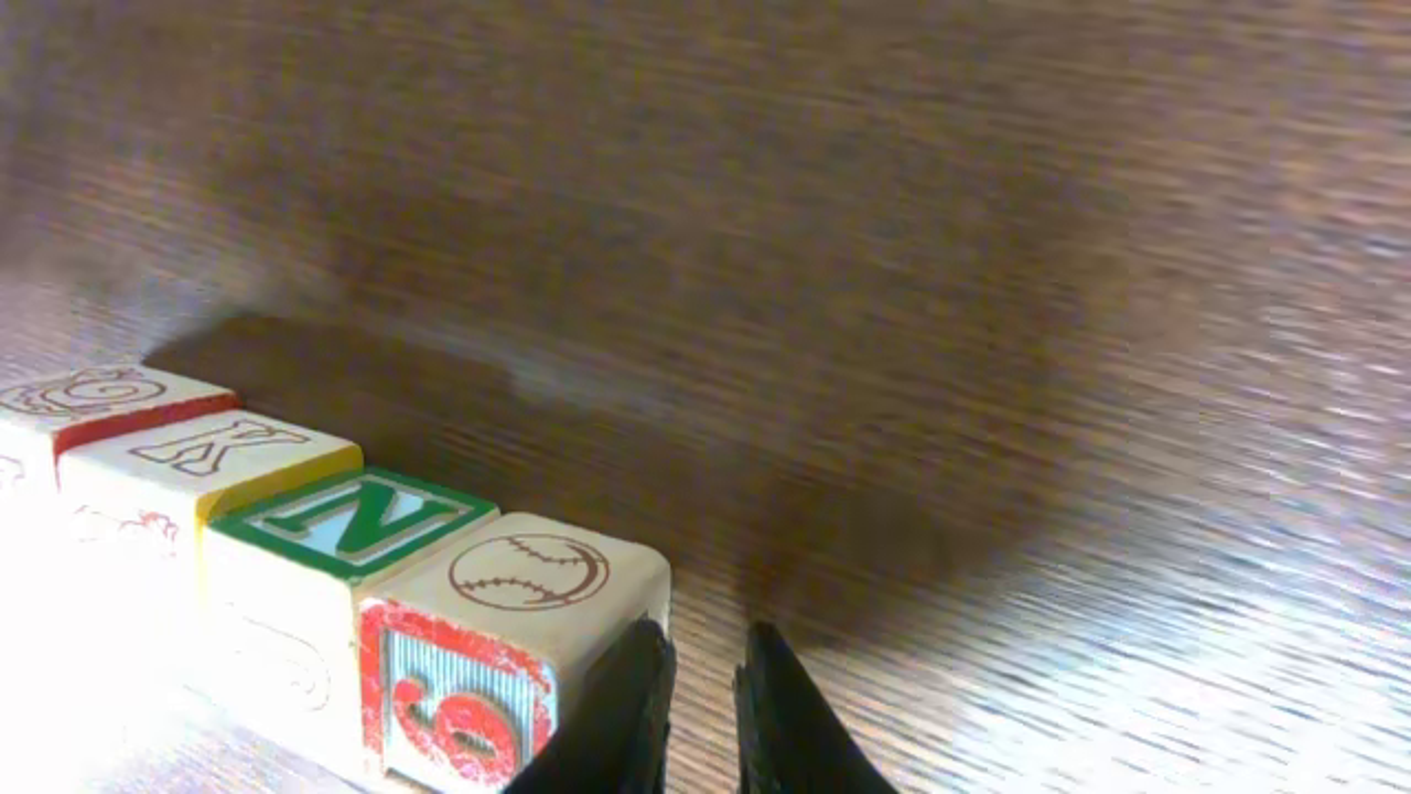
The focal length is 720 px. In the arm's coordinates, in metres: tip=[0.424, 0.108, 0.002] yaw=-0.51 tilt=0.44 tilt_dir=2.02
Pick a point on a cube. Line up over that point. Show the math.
Cube: pixel (300, 552)
Where the gripper would land: (722, 623)
Error right in the picture ~ -0.050 m
Error up in the picture ~ 0.013 m
Picture right, in the arm's axes = (cos(yaw), sin(yaw)) = (cos(-0.51), sin(-0.51)) = (0.873, -0.488)
Picture up, in the arm's axes = (-sin(yaw), cos(yaw)) = (0.488, 0.873)
Move = error right * picture right + error up * picture up = -0.050 * (0.873, -0.488) + 0.013 * (0.488, 0.873) = (-0.037, 0.036) m
Goal = tip + move = (0.424, 0.108) + (-0.037, 0.036) = (0.387, 0.144) m
Distance to move = sqrt((-0.037)**2 + 0.036**2) = 0.052 m
Lined up before moving (within 0.02 m)? 0.052 >= 0.02, so no
